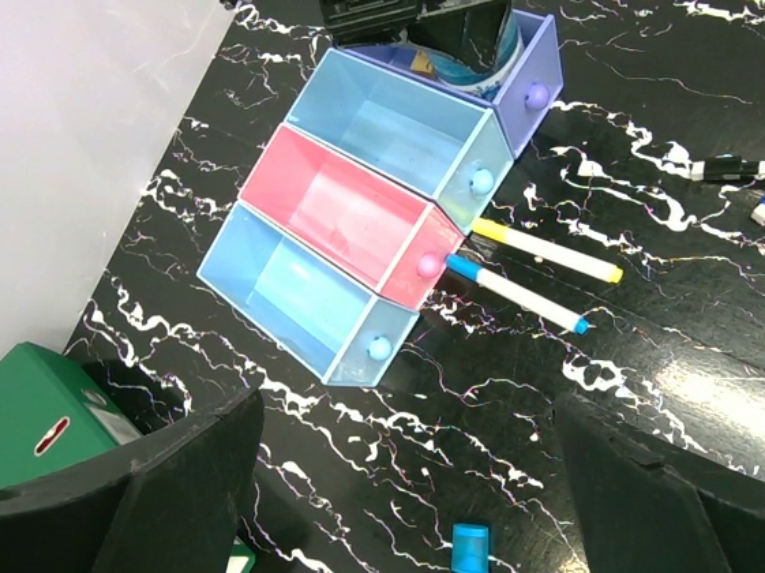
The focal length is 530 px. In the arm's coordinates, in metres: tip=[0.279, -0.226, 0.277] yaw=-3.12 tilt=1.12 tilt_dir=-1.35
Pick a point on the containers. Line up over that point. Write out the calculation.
Containers: at (372, 203)
Where the gripper would land: (547, 431)
Gap right in the picture ≈ -0.144 m
Gap up in the picture ≈ 0.199 m
Picture right, in the arm's axes = (cos(yaw), sin(yaw)) = (cos(-3.12), sin(-3.12)) = (-1.000, -0.022)
Picture up, in the arm's axes = (-sin(yaw), cos(yaw)) = (0.022, -1.000)
Move = gap right * picture right + gap up * picture up = -0.144 * (-1.000, -0.022) + 0.199 * (0.022, -1.000) = (0.148, -0.196) m
Target = tip + move = (0.279, -0.226) + (0.148, -0.196) = (0.427, -0.422) m
Length of the move = sqrt(0.148^2 + (-0.196)^2) = 0.246 m
Lined up before the move (within 0.02 m)? 0.246 >= 0.02, so no
